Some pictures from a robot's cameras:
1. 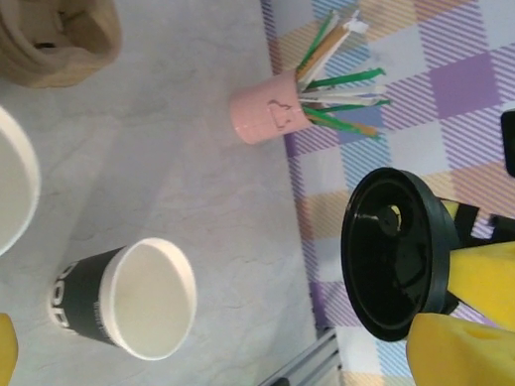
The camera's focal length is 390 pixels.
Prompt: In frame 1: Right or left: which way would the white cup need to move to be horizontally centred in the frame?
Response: right

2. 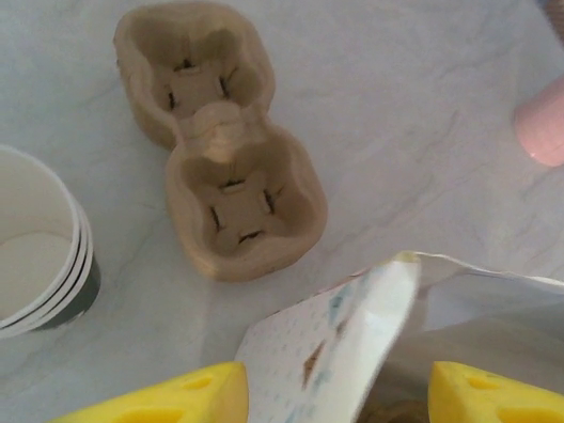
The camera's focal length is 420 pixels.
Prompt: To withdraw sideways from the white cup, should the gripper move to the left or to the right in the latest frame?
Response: right

